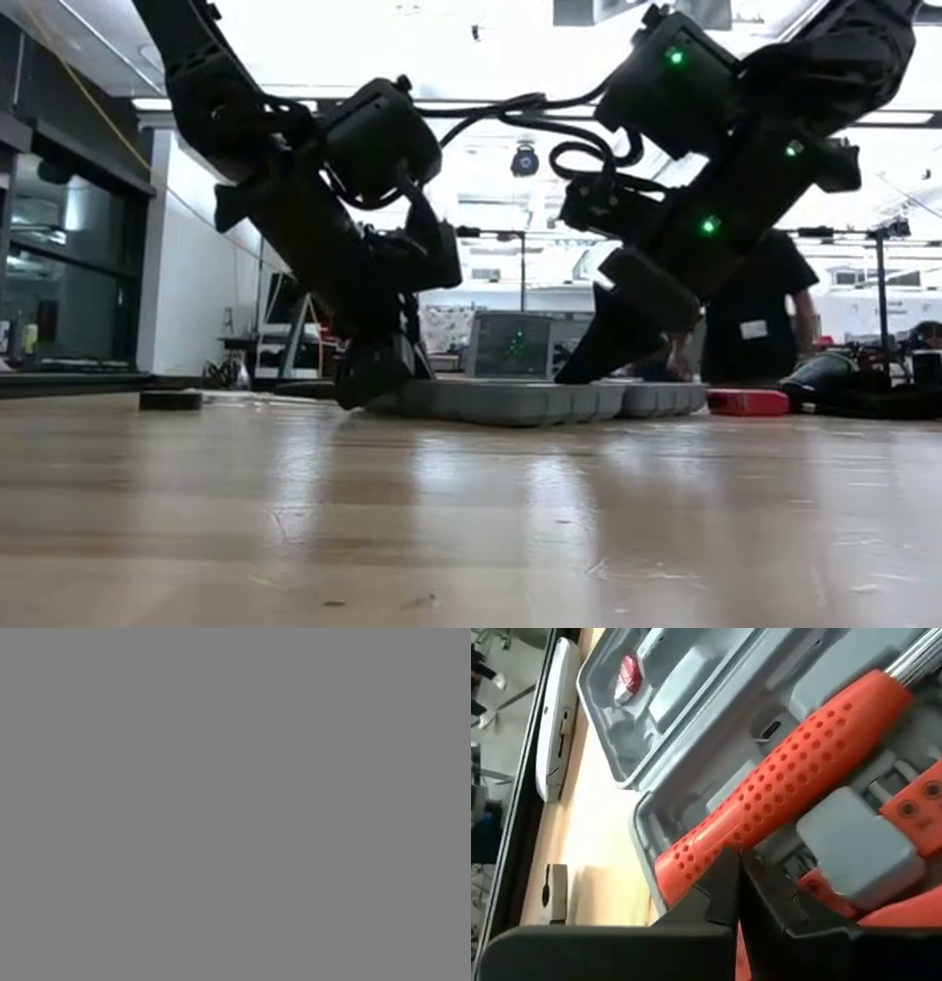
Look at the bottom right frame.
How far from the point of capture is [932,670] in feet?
0.300

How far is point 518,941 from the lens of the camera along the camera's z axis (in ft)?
0.115

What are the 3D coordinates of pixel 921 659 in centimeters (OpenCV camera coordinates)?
(6.2, -4.2, 9.1)

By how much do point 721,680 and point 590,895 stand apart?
0.513 ft

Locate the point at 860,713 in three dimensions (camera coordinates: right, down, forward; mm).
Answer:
(46, -28, 95)

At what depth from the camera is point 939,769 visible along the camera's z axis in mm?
84

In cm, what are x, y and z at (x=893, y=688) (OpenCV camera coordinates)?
(5.5, -3.4, 9.3)

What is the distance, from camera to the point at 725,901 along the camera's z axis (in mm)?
68

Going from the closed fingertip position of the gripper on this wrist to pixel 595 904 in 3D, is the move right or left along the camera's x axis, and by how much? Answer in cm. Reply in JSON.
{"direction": "left", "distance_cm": 8.2}

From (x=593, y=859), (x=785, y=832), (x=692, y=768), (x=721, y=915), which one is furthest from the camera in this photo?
(x=593, y=859)

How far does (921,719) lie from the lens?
0.094 m

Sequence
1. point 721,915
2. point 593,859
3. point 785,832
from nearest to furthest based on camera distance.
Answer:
point 721,915 < point 785,832 < point 593,859

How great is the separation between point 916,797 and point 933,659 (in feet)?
0.132

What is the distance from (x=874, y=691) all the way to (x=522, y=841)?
0.283 meters

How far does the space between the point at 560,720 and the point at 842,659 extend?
23.1 cm

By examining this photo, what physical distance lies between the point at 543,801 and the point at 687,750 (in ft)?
0.663

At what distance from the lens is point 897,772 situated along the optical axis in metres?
0.095

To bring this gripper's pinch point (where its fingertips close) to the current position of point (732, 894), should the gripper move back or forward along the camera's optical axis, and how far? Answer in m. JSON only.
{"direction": "back", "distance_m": 0.037}

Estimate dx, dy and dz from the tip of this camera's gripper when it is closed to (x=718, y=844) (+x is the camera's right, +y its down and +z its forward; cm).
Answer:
(-0.6, -0.6, 0.3)

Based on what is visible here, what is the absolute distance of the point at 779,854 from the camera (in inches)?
4.38

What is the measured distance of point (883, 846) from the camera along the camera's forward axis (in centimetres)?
8.7

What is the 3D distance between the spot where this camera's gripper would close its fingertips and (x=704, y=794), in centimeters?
4.4

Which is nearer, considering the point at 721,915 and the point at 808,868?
the point at 721,915

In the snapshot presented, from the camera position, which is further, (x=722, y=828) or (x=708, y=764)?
(x=708, y=764)

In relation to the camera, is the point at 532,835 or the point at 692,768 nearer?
the point at 692,768

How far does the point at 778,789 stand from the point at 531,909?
244mm

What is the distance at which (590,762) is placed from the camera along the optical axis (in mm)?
241
